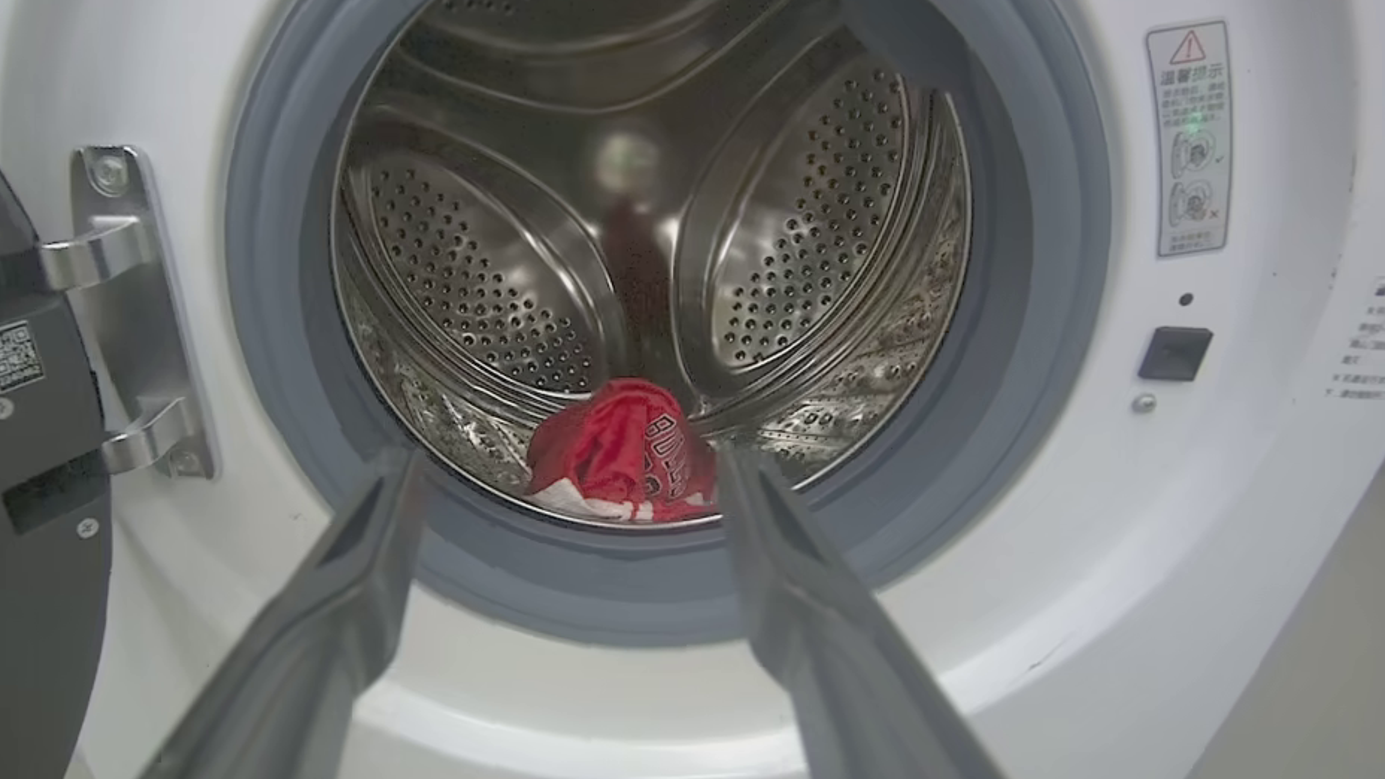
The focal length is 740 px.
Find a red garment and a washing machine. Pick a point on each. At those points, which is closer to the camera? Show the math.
Red garment: pixel (621, 460), depth ≈ 44.6 cm
Washing machine: pixel (169, 203), depth ≈ 27.4 cm
Compare the depths: 27.4 < 44.6
Closer: washing machine
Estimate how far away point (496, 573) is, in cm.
35.5
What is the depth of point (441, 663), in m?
0.382
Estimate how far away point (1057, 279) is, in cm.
27.1
